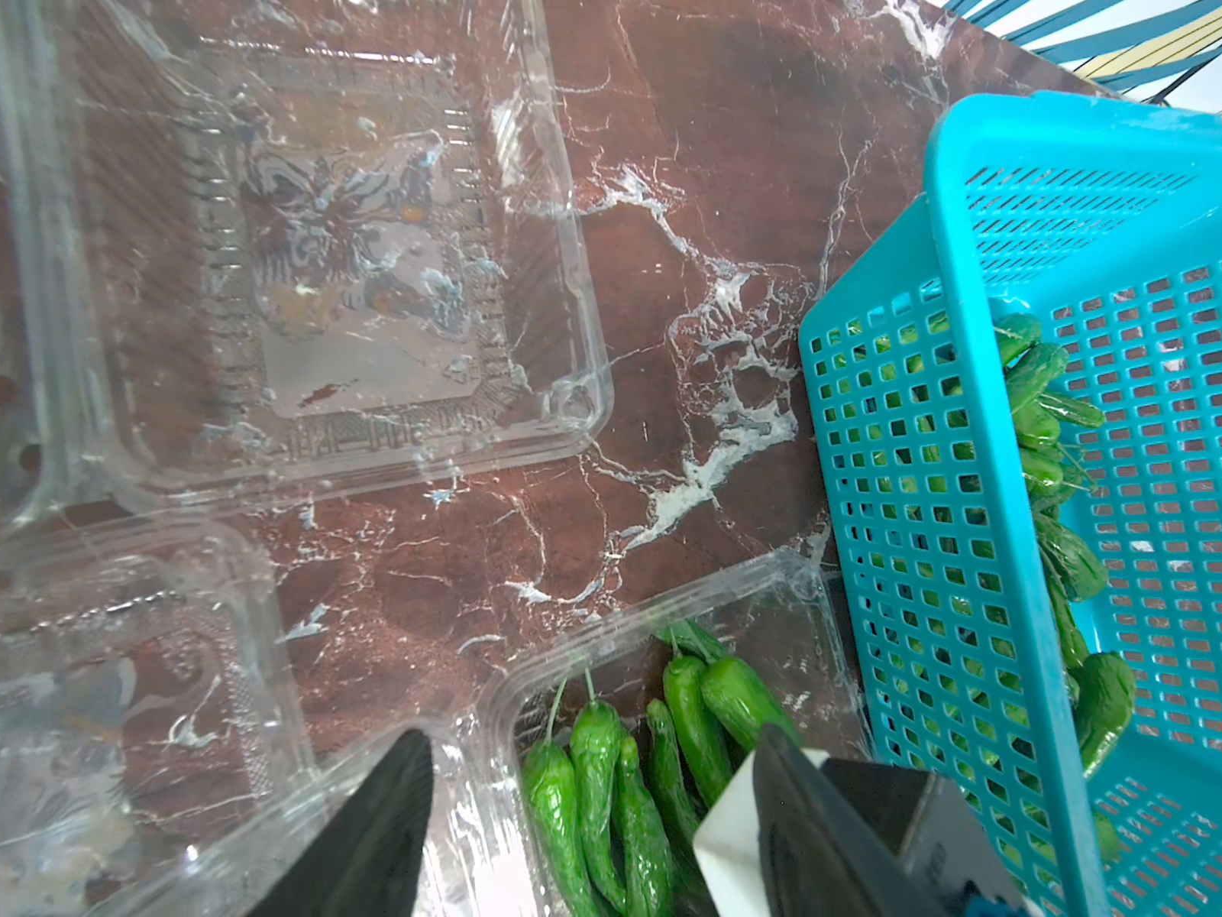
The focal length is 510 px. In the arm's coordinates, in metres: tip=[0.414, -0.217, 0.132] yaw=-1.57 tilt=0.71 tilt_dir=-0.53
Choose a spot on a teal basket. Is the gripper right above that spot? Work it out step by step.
Teal basket: at (1118, 218)
Going straight down, the gripper lands at: (474, 635)
Offset right in the picture ≈ 0.309 m
Offset up in the picture ≈ 0.184 m
Picture right, in the arm's axes = (cos(yaw), sin(yaw)) = (cos(-1.57), sin(-1.57)) = (0.001, -1.000)
Picture up, in the arm's axes = (-sin(yaw), cos(yaw)) = (1.000, 0.001)
Move = offset right × picture right + offset up × picture up = 0.309 × (0.001, -1.000) + 0.184 × (1.000, 0.001) = (0.184, -0.309) m
Goal = tip + move = (0.414, -0.217) + (0.184, -0.309) = (0.598, -0.526) m
Length of the move = √(0.184² + (-0.309)²) = 0.360 m
Lined up (within 0.02 m)? 0.360 ≥ 0.02, so no
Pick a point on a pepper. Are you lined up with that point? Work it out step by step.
Pepper: at (700, 740)
Going straight down, the gripper lands at: (474, 635)
Offset right in the picture ≈ 0.084 m
Offset up in the picture ≈ -0.040 m
Picture right, in the arm's axes = (cos(yaw), sin(yaw)) = (cos(-1.57), sin(-1.57)) = (0.001, -1.000)
Picture up, in the arm's axes = (-sin(yaw), cos(yaw)) = (1.000, 0.001)
Move = offset right × picture right + offset up × picture up = 0.084 × (0.001, -1.000) + (-0.040) × (1.000, 0.001) = (-0.040, -0.084) m
Goal = tip + move = (0.414, -0.217) + (-0.040, -0.084) = (0.374, -0.301) m
Length of the move = √((-0.040)² + (-0.084)²) = 0.093 m
Lined up (within 0.02 m)? 0.093 ≥ 0.02, so no
